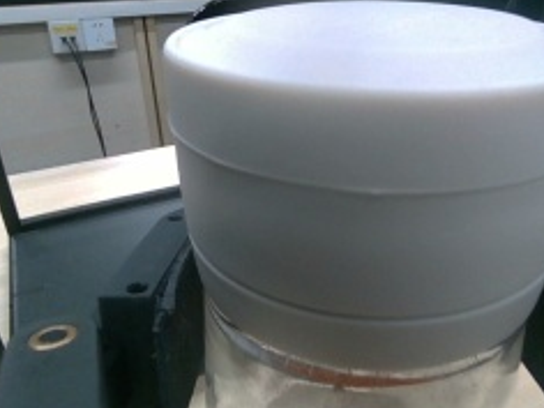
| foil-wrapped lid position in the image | Foil-wrapped lid not found. |
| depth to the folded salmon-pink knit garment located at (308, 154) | Not in frame. |
| white lid position in the image | (388, 146) |
